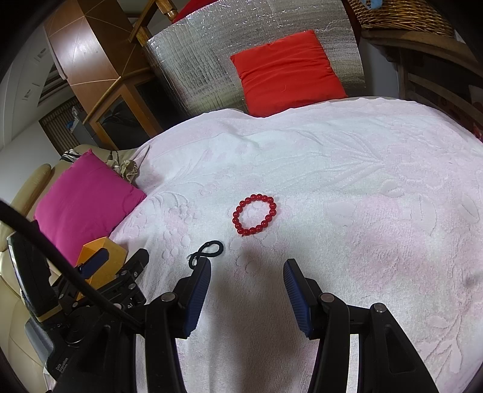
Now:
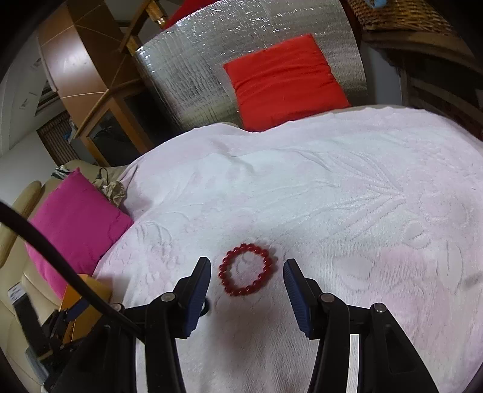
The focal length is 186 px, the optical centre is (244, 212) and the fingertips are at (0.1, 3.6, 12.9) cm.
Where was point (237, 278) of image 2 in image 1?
[248, 221]
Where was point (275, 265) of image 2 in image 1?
[279, 209]
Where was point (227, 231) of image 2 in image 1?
[238, 190]
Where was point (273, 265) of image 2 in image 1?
[277, 208]
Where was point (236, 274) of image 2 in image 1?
[247, 218]
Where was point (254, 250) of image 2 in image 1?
[262, 198]
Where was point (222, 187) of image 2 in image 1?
[232, 160]
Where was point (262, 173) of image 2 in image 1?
[266, 148]
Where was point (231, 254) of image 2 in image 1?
[243, 203]
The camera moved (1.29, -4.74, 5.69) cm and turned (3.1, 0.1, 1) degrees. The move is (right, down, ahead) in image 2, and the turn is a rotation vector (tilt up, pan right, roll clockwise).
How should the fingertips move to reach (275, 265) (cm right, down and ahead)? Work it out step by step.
Same point in image 1: (279, 209)
Lens distortion: small
With the camera's turn undone = (279, 209) rotated by (-3.1, -0.1, -1) degrees = (279, 218)
Parallax in y = 218 - 265 = -47 px
Pixels from centre = 218 - 212 = 6 px
Depth = (focal length * move down - pixels from centre * move ahead) / parallax = (186 * (-4.74) - 6 * 5.69) / (-47) = (-881.64 - 34.14) / (-47) = -915.78 / (-47) = 19.5 cm
Right of the camera ≈ 3.4 cm
Down from the camera ≈ 5.8 cm
From the fingertips = (right, down, depth) - fingertips = (3.4, 5.8, 19.5) - (0.1, 3.6, 12.9) = (3.3, 2.2, 6.6) cm
Would the fingertips close on that exact spot? no
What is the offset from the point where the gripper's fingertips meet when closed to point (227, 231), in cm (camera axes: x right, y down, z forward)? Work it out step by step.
Same point in image 1: (238, 190)
Lens distortion: small
With the camera's turn undone = (238, 190) rotated by (-3.1, -0.1, -1) degrees = (237, 200)
Parallax in y = 200 - 231 = -31 px
Pixels from centre = 200 - 212 = -12 px
Depth = (focal length * move down - pixels from centre * move ahead) / parallax = (186 * (-4.74) - (-12) * 5.69) / (-31) = (-881.64 - (-68.28)) / (-31) = -813.36 / (-31) = 26.2 cm
Right of the camera = (x - centre x) * depth / focal length = (227 - 244) * 26.2 / 186 = -2.4 cm
Down from the camera = (y - centre y) * depth / focal length = (231 - 212) * 26.2 / 186 = 2.7 cm
From the fingertips = (right, down, depth) - fingertips = (-2.4, 2.7, 26.2) - (0.1, 3.6, 12.9) = (-2.5, -0.9, 13.3) cm
Would the fingertips close on that exact spot? no
